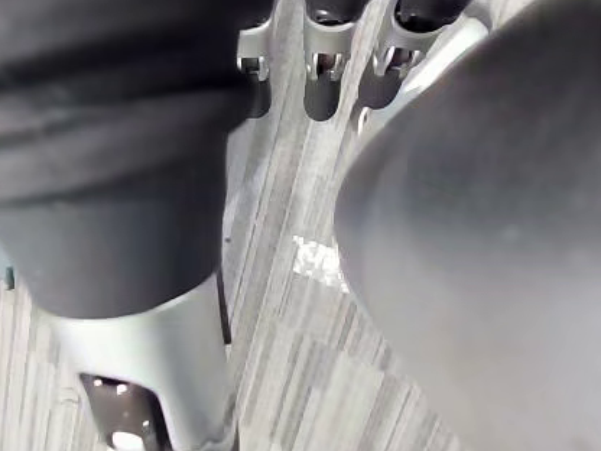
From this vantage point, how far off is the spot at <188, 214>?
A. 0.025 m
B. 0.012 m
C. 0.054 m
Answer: C.
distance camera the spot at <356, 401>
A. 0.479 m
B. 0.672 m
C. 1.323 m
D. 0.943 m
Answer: B.
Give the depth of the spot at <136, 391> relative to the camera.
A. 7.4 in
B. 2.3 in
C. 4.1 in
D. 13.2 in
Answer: B.
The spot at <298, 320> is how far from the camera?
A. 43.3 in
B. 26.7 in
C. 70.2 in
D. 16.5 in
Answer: B.
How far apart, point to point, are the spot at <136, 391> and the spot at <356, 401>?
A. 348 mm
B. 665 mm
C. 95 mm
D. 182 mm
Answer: B.
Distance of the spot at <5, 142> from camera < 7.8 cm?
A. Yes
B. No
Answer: A.
